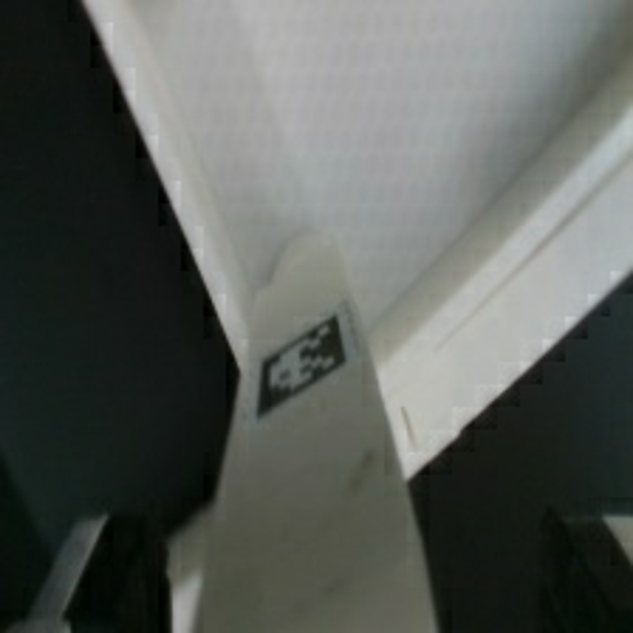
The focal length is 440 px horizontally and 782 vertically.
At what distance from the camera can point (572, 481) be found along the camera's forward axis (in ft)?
0.662

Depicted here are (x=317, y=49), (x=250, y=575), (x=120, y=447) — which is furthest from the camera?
(x=120, y=447)

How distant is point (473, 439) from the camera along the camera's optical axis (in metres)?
0.196

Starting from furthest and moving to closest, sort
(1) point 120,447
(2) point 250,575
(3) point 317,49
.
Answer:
(1) point 120,447, (3) point 317,49, (2) point 250,575

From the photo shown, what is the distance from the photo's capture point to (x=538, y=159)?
17.4 centimetres

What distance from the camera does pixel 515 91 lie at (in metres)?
0.172

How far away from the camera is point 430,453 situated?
0.166 meters

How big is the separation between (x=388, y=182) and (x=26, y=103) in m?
0.137

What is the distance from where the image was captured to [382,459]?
77 millimetres

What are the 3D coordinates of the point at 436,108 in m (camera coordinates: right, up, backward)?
(0.044, 0.044, -0.172)

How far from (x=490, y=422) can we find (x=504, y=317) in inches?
1.77

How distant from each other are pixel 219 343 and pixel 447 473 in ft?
0.343

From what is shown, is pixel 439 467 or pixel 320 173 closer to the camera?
pixel 320 173

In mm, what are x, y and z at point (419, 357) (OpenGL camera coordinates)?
(35, -9, -160)

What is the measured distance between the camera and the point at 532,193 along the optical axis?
0.532ft

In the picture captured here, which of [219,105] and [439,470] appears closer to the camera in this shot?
[219,105]

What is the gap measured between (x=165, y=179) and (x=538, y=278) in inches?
5.06

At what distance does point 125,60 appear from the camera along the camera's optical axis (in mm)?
143

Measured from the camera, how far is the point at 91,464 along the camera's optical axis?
7.47 inches

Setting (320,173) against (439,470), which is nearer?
(320,173)

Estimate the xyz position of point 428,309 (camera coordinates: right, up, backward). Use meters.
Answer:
(0.039, 0.000, -0.163)
